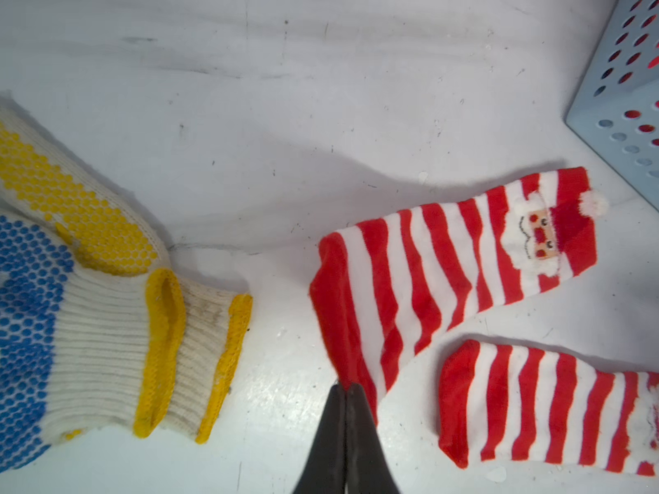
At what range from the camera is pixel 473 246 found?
0.599ft

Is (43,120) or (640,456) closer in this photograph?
(43,120)

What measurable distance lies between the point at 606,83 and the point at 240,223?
0.855 feet

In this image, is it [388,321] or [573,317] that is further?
[573,317]

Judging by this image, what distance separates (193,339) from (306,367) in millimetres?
65

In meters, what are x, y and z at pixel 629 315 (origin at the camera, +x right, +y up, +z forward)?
(0.254, -0.055, 0.217)

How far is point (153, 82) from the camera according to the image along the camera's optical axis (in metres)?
0.16

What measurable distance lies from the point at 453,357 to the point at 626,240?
0.19 meters

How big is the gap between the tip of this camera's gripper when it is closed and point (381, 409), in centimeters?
10.2

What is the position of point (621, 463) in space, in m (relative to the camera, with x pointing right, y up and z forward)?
(0.237, -0.164, 0.209)

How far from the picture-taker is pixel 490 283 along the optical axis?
0.19 meters

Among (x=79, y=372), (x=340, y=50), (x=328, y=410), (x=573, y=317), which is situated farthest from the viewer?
(x=573, y=317)

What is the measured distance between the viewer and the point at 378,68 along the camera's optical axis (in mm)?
178

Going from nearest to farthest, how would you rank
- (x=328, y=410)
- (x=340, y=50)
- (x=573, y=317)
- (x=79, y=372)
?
(x=328, y=410), (x=79, y=372), (x=340, y=50), (x=573, y=317)

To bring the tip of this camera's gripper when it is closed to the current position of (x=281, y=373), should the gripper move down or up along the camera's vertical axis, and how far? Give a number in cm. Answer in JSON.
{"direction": "down", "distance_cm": 2.2}

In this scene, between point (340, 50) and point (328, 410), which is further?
point (340, 50)

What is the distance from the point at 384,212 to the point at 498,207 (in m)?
0.08

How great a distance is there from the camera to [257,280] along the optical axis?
16.7 centimetres

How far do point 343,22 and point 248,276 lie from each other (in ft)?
0.52

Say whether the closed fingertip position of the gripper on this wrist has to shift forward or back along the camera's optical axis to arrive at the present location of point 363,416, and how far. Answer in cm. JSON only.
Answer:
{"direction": "back", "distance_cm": 1.8}

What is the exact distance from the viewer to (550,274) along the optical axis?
0.19 meters

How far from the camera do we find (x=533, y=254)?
0.615 feet

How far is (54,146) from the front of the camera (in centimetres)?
14.7

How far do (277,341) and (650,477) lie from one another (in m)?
0.34

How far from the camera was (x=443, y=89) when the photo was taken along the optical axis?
0.19 m

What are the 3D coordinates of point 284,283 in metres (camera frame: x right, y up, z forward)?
(-0.026, -0.020, 0.170)

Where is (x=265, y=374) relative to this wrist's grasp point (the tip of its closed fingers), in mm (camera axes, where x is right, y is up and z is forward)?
(-45, -21, 73)
